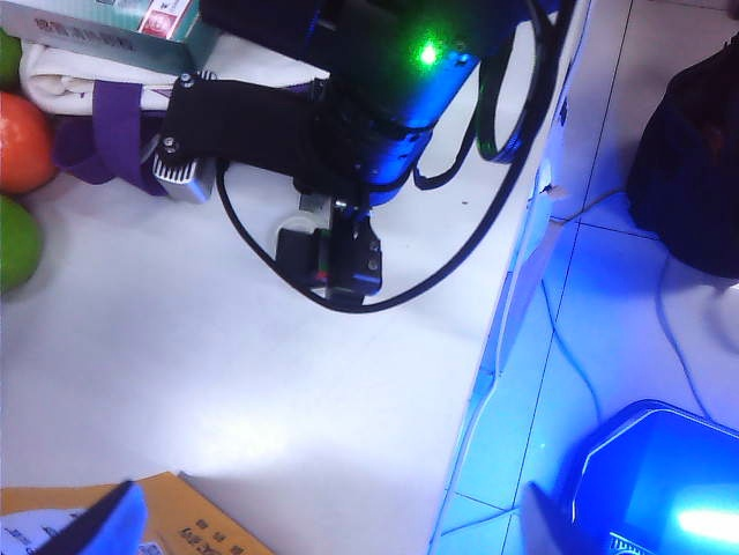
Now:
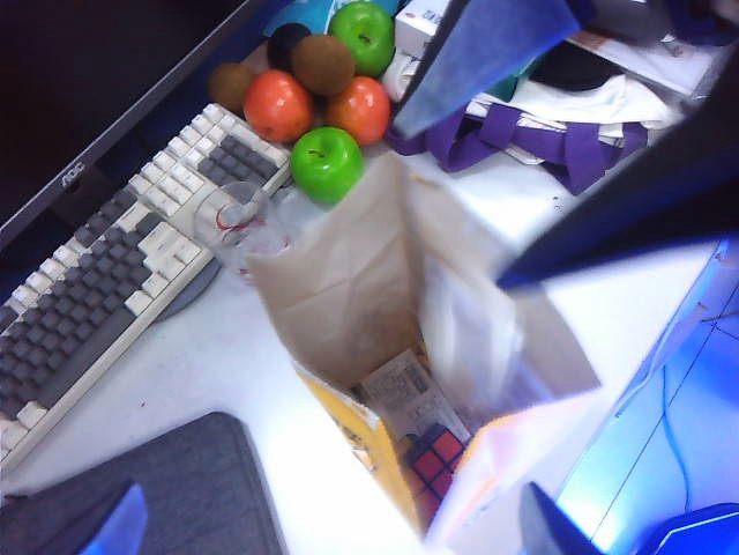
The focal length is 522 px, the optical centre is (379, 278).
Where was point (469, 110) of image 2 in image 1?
[143, 103]
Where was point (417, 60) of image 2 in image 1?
[47, 48]
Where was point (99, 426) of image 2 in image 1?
out of view
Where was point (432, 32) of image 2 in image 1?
[37, 5]
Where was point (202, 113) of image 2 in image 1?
out of view
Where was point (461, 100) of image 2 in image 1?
moved
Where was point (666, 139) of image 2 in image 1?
moved
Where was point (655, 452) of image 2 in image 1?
[555, 372]
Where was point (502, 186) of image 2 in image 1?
[241, 195]
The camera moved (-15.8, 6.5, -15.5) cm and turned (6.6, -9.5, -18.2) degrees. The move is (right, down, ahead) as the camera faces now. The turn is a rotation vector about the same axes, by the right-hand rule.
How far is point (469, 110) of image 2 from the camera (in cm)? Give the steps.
In image 1: (143, 103)
Lens distortion: small
Corrected for the turn = (143, 103) rotated by (-6.6, 9.5, 18.2) degrees = (296, 128)
Disparity in x = 296 - 469 = -173 px
Pixels from centre = 296 - 379 = -83 px
Depth = (focal length × move right - pixels from centre × move ahead) / disparity = (522 × (-15.8) - (-83) × (-15.5)) / (-173) = (-8247.6 - 1286.5) / (-173) = -9534.1 / (-173) = 55.1 cm
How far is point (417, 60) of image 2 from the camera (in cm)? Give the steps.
In image 1: (47, 48)
Lens distortion: small
Corrected for the turn = (47, 48) rotated by (-6.6, 9.5, 18.2) degrees = (236, 62)
Disparity in x = 236 - 417 = -181 px
Pixels from centre = 236 - 379 = -143 px
Depth = (focal length × move right - pixels from centre × move ahead) / disparity = (522 × (-15.8) - (-143) × (-15.5)) / (-181) = (-8247.6 - 2216.5) / (-181) = -10464.1 / (-181) = 57.8 cm
